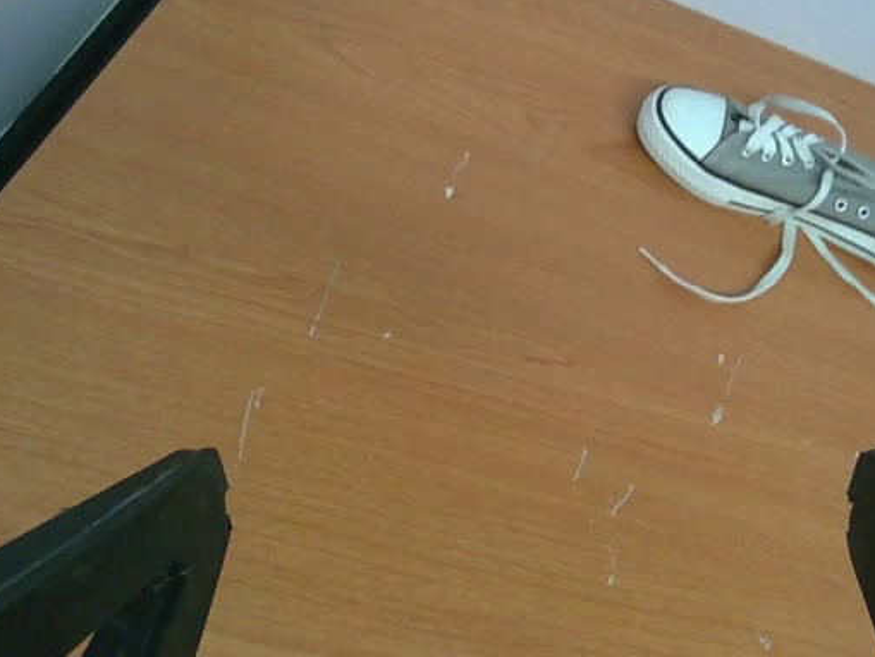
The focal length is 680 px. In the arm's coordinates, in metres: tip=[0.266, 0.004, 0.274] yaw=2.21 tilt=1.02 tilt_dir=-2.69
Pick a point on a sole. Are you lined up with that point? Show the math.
Sole: at (709, 188)
Spot straight below the gripper: (369, 608)
Gap right in the image ≈ 0.202 m
Gap up in the image ≈ 0.271 m
Image right, in the arm's axes = (cos(yaw), sin(yaw)) = (cos(2.21), sin(2.21)) = (-0.597, 0.803)
Image up, in the arm's axes = (-sin(yaw), cos(yaw)) = (-0.803, -0.597)
Move = gap right × image right + gap up × image up = 0.202 × (-0.597, 0.803) + 0.271 × (-0.803, -0.597) = (-0.338, 0.000) m
New position = tip + move = (0.266, 0.004) + (-0.338, 0.000) = (-0.072, 0.004) m
Distance to move = √((-0.338)² + 0.000²) = 0.338 m
Lined up (within 0.02 m)? 0.338 ≥ 0.02, so no
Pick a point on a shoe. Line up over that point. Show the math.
Shoe: at (733, 153)
Spot straight below the gripper: (369, 608)
Gap right in the image ≈ 0.211 m
Gap up in the image ≈ 0.286 m
Image right, in the arm's axes = (cos(yaw), sin(yaw)) = (cos(2.21), sin(2.21)) = (-0.597, 0.803)
Image up, in the arm's axes = (-sin(yaw), cos(yaw)) = (-0.803, -0.597)
Move = gap right × image right + gap up × image up = 0.211 × (-0.597, 0.803) + 0.286 × (-0.803, -0.597) = (-0.356, -0.001) m
New position = tip + move = (0.266, 0.004) + (-0.356, -0.001) = (-0.090, 0.003) m
Distance to move = √((-0.356)² + (-0.001)²) = 0.356 m
Already lined up (within 0.02 m)? 0.356 ≥ 0.02, so no
